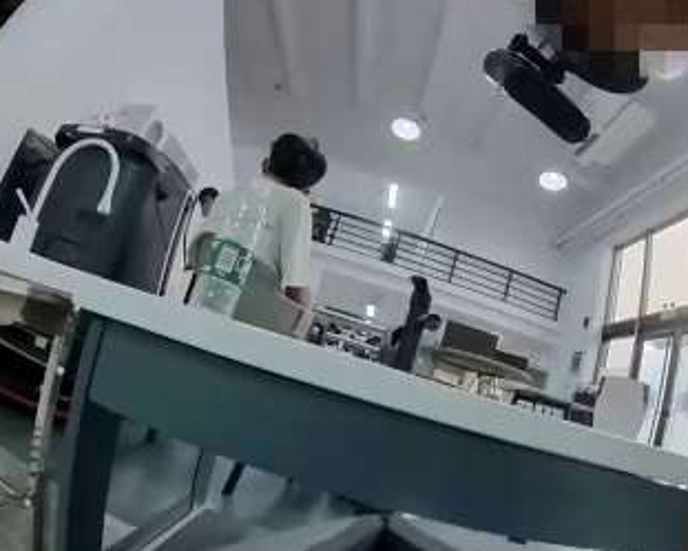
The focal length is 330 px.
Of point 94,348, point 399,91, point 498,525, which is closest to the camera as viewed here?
point 498,525

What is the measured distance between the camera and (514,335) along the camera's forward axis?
608.5cm

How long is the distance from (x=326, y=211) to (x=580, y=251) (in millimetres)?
5316

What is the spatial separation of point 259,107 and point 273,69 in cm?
82.3

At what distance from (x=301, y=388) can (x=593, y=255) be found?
7350 mm

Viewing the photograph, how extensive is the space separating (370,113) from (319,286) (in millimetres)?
3334

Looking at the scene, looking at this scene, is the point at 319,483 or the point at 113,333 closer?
the point at 319,483

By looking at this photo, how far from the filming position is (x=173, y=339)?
0.260m

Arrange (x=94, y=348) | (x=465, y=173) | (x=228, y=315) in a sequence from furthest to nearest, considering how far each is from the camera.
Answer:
(x=465, y=173), (x=228, y=315), (x=94, y=348)

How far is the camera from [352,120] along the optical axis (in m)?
6.278

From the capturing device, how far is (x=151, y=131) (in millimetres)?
2402

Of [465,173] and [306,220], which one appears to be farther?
[465,173]

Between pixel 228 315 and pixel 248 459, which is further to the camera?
pixel 228 315

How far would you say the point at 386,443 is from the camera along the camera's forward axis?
0.233 metres

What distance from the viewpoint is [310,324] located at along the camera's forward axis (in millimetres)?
1059

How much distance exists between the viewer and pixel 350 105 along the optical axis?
605.9 cm

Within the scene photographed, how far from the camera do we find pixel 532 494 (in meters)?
0.210

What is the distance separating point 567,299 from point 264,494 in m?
7.001

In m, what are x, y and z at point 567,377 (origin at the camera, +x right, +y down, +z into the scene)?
(4.107, 1.706, 5.123)

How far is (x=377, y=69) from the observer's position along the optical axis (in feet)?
17.534

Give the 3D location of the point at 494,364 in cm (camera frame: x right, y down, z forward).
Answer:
(51.3, 28.7, 103.6)

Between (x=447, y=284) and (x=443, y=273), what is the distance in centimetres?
25.6

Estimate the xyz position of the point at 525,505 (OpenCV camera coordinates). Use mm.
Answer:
(151, 186, 208)
